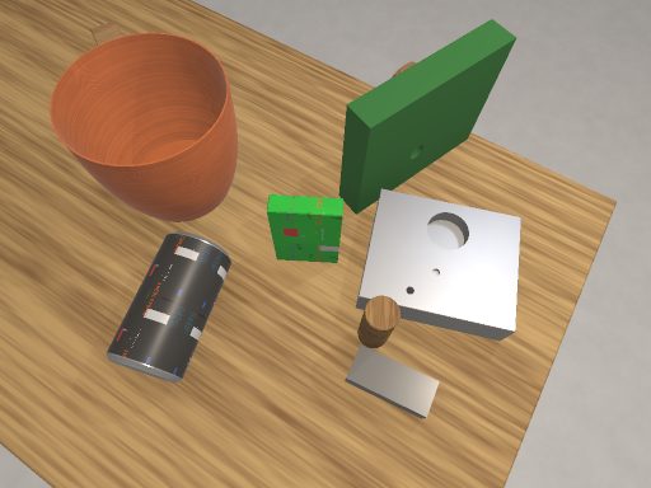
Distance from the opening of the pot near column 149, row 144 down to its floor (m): 0.13
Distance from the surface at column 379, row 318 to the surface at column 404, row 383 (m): 0.07
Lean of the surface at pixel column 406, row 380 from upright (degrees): 90
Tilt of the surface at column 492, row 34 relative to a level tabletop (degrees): 0
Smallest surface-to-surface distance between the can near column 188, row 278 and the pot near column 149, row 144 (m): 0.02
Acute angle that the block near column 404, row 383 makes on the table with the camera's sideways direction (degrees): 25
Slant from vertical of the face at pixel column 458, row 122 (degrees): 0
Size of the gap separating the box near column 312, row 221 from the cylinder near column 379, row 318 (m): 0.07
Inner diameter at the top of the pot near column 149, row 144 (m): 0.15
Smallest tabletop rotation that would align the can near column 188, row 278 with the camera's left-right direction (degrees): 73
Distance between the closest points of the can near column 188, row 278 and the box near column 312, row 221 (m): 0.04
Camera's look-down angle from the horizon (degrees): 65
